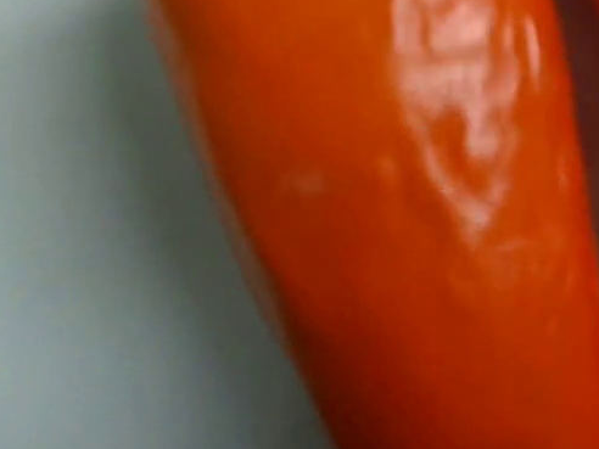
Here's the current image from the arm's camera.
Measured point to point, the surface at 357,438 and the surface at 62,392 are 4.7 cm apart.
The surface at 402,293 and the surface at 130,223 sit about 4.8 cm from each other.
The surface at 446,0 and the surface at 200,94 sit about 2.3 cm from each other.
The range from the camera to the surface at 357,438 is 10.0 cm.
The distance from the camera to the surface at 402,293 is 9.3 cm.
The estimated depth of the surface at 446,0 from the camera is 9.2 cm.
